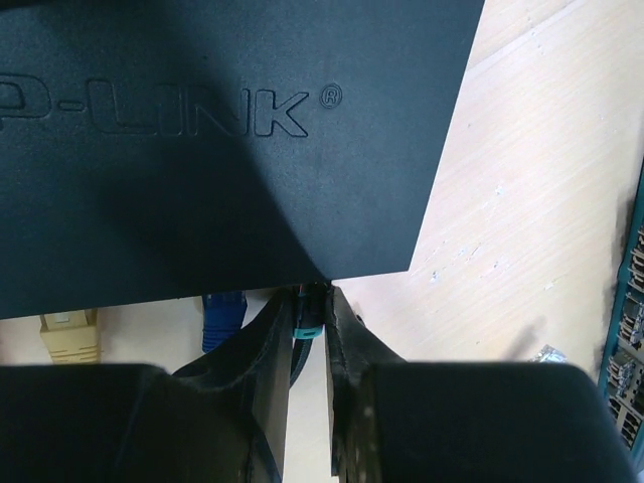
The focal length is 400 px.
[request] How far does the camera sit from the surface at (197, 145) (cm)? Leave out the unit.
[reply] 8.9
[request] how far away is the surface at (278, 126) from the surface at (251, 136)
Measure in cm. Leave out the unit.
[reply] 0.7
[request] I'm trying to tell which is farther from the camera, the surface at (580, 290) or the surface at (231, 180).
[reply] surface at (580, 290)
